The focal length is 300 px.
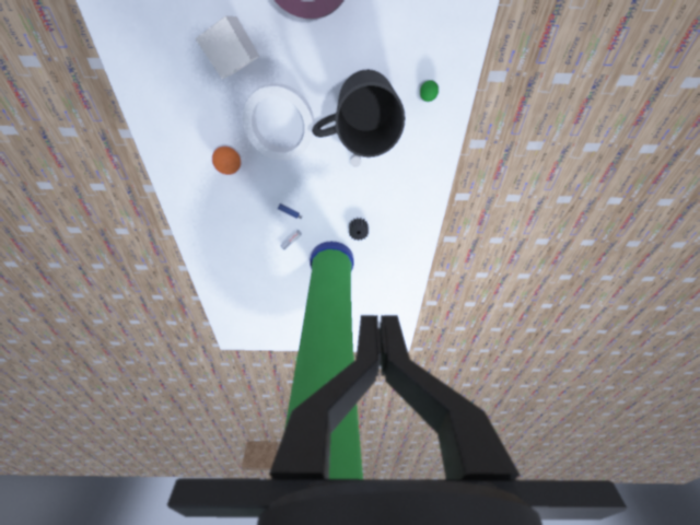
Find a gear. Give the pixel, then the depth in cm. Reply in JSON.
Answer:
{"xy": [358, 229], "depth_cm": 53.8}

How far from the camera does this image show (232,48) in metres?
0.35

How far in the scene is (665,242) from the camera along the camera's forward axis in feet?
4.88

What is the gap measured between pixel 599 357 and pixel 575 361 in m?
0.15

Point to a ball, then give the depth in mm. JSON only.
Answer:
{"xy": [429, 91], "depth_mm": 397}

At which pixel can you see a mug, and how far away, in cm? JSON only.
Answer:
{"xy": [365, 115], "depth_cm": 43.6}

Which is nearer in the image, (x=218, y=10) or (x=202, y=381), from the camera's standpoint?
(x=218, y=10)

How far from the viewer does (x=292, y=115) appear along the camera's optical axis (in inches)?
17.35

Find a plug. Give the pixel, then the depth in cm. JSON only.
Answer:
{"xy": [289, 211], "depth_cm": 53.5}

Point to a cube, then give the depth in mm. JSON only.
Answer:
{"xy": [228, 46], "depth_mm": 352}

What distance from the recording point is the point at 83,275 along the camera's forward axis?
5.380ft

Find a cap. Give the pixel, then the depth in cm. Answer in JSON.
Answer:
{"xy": [356, 161], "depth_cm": 47.0}

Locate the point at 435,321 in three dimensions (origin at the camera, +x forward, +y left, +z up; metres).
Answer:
(1.872, -0.539, -0.367)

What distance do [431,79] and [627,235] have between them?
5.370ft

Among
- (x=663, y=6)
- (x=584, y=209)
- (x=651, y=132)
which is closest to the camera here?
(x=663, y=6)

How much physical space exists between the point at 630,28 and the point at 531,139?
392 millimetres

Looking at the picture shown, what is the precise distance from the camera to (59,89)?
1075 mm

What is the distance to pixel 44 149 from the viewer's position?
1210 millimetres

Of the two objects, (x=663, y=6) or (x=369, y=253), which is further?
(x=663, y=6)

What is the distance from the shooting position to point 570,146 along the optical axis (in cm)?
119.3

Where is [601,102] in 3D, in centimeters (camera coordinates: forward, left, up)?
(109.4, -92.2, 58.8)

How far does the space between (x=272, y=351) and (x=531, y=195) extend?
1799mm

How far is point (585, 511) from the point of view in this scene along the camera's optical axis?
7.1cm
